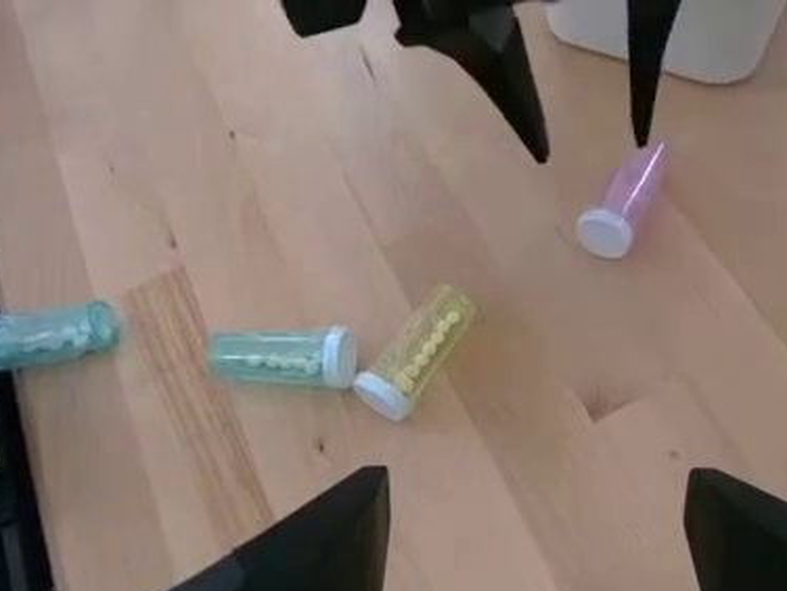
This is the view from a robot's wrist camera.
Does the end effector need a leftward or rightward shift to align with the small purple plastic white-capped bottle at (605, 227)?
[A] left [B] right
[B] right
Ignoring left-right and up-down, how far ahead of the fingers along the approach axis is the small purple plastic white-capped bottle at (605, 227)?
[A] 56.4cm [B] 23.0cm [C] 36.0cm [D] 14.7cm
[B] 23.0cm
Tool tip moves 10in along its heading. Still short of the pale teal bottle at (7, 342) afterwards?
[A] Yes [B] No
[B] No
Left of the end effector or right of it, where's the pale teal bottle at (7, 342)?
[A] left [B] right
[A] left
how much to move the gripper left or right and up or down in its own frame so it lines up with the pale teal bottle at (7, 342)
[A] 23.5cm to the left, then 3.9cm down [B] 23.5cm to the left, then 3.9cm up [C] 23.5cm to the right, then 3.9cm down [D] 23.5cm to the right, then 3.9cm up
[A] 23.5cm to the left, then 3.9cm down
